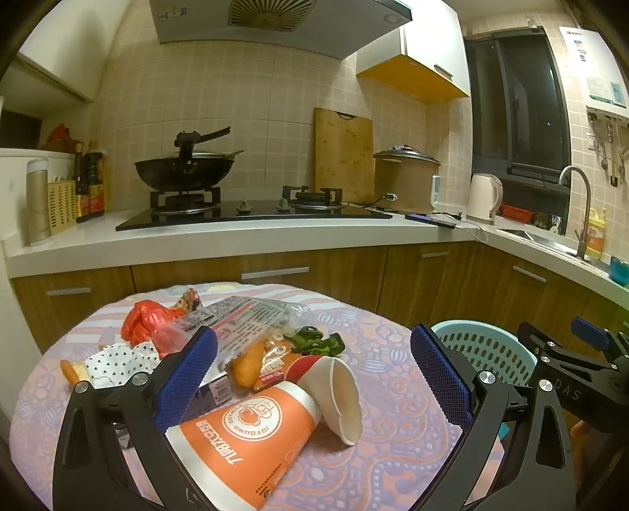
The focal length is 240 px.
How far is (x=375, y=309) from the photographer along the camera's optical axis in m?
0.664

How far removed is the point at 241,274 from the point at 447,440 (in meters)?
0.437

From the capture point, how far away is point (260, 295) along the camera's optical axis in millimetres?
403

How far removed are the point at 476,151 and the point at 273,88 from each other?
1.306 meters

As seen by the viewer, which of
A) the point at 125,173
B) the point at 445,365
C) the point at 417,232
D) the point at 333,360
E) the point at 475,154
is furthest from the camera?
the point at 475,154

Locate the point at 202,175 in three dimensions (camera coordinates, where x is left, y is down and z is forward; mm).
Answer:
(291, -222, 557)

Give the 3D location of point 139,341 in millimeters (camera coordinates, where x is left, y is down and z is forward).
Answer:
(183, 85, 195)

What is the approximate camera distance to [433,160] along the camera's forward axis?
29.71 inches

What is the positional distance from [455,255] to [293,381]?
0.770 m

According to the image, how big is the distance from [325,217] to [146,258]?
415 millimetres

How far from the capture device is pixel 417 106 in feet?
3.792

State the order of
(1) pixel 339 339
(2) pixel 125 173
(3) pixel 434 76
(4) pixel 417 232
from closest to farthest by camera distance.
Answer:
(1) pixel 339 339 < (4) pixel 417 232 < (2) pixel 125 173 < (3) pixel 434 76

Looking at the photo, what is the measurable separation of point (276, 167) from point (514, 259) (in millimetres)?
1005

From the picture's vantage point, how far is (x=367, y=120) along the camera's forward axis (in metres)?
1.053

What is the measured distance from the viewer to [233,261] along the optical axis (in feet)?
1.476

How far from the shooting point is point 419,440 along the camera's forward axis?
0.166 metres

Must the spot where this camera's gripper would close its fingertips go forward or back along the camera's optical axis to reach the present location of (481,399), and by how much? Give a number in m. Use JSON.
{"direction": "back", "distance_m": 0.076}

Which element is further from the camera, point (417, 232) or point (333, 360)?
point (417, 232)

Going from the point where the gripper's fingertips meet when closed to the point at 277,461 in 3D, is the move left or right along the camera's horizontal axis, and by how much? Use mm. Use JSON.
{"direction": "left", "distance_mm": 25}

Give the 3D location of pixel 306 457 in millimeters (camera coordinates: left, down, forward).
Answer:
(7, 167, 155)

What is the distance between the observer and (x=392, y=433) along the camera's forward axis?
178 millimetres

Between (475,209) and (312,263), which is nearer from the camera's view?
(312,263)

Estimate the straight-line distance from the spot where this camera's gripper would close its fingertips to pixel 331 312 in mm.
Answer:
249

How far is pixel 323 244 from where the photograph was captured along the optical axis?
508 millimetres

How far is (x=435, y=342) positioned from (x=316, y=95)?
1.158 m

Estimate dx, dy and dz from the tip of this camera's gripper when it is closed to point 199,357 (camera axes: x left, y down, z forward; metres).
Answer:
(0.049, 0.007, -0.041)

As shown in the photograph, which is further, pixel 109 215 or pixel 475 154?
pixel 475 154
